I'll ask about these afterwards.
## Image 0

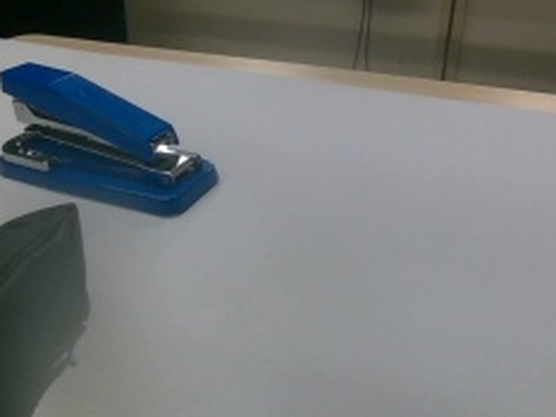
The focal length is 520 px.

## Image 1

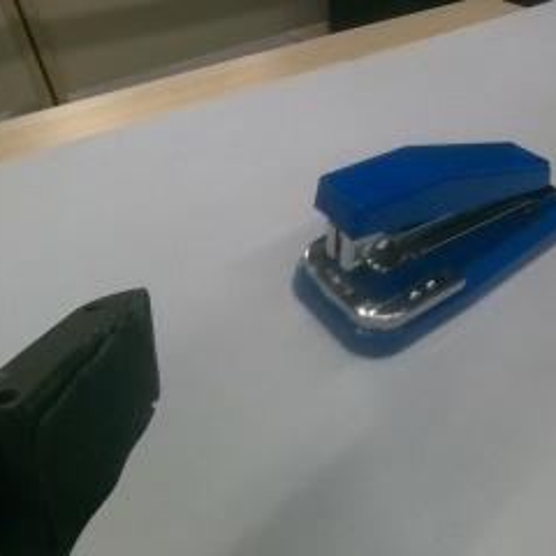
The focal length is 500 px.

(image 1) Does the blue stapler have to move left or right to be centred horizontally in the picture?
Left
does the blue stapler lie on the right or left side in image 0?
Left
